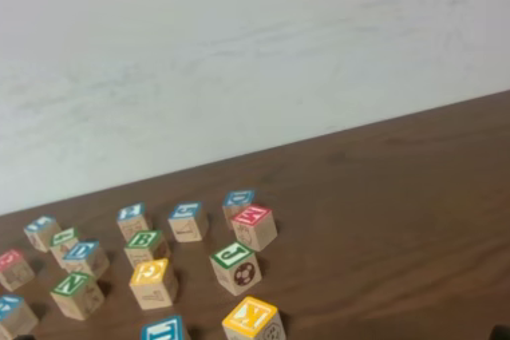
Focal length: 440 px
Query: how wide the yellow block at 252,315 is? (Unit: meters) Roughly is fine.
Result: about 0.03 meters
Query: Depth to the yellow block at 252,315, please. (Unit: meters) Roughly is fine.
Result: about 0.30 meters
